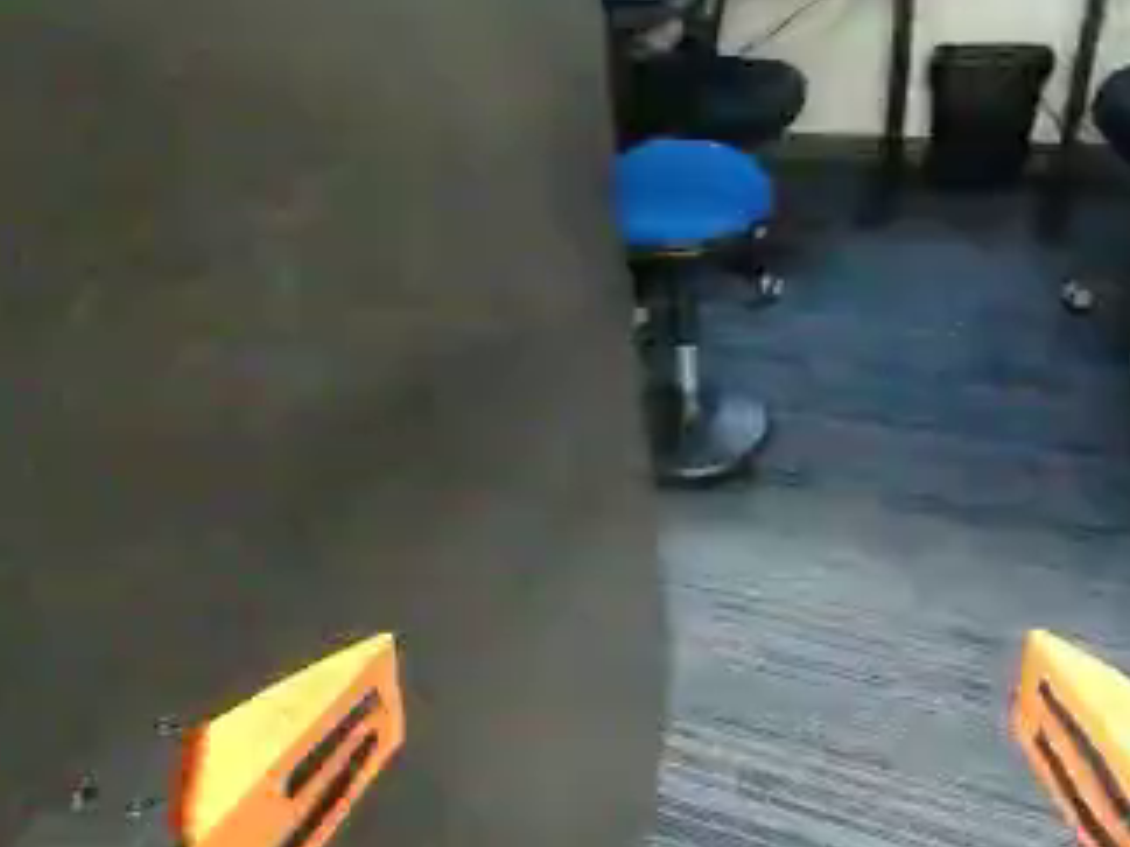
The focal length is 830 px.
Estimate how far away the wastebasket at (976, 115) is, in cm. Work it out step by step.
Physical size: about 32.5 cm
Edges: (930, 114), (1035, 118)
Apparent size = sqrt((1035 - 930)^2 + (118 - 114)^2) = 105 px
Distance from the camera = focal length * physical size / apparent size = 830 * 32.5 / 105 = 256.9 cm
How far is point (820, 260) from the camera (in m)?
2.43
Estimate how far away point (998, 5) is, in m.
2.61
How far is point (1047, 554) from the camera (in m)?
1.43
